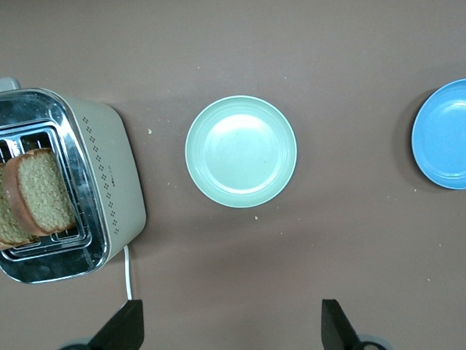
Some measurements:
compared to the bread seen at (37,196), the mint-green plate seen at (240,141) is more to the right in this shot.
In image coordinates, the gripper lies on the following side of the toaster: right.
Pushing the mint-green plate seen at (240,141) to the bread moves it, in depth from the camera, closer
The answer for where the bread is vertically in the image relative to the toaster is down.
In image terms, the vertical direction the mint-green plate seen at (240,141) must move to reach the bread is down.
